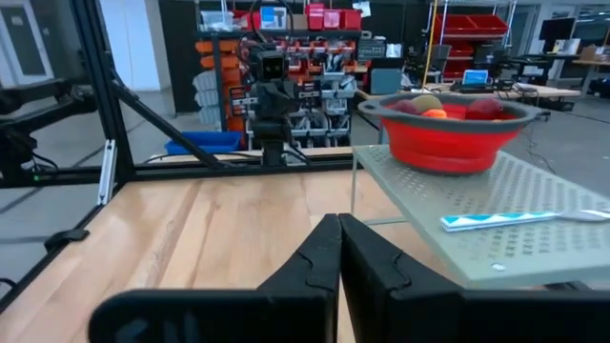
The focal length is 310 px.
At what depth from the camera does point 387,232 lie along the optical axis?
0.55 metres

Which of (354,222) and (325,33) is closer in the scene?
(354,222)

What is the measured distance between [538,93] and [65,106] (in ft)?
10.60

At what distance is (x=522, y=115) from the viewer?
1.305ft

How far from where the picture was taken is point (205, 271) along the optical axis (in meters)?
0.46

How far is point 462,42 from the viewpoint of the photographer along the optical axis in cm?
501.9

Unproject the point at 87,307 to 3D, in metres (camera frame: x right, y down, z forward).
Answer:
(-0.286, 0.175, 0.395)

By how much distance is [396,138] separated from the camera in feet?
1.33

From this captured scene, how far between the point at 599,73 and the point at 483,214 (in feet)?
23.73

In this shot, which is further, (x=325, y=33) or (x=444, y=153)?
(x=325, y=33)

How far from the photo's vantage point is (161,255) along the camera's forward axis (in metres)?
0.49

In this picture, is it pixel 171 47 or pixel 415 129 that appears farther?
pixel 171 47

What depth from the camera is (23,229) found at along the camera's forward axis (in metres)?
1.94

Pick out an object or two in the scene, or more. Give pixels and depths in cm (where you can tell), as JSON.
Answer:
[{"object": "thin silver knife", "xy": [516, 221], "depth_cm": 29.3}, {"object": "fruit tops", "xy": [448, 108]}]

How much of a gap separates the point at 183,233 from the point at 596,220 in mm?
567

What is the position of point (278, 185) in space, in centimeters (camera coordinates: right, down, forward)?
(-6.7, 3.0, 73.2)

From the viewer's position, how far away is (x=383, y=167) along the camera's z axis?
43.0 centimetres

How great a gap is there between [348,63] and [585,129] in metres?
4.04
